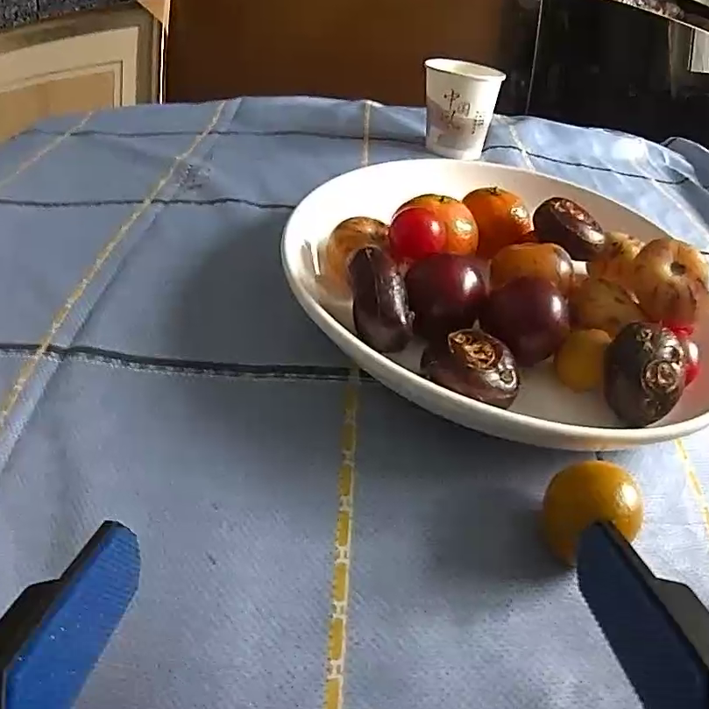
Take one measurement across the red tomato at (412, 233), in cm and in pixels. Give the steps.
Physical size ≈ 2.9 cm
Edge pixels: (389, 233), (447, 233)
Apparent size = 447 - 389 = 58 px
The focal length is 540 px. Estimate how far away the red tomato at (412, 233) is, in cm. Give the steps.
Depth = focal length × physical size / apparent size = 540 × 2.9 / 58 = 27.0 cm
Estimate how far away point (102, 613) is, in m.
0.091
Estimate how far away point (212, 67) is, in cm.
109.8
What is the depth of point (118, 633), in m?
0.149
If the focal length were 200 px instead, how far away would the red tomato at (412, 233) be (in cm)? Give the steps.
Depth = focal length × physical size / apparent size = 200 × 2.9 / 58 = 10.0 cm
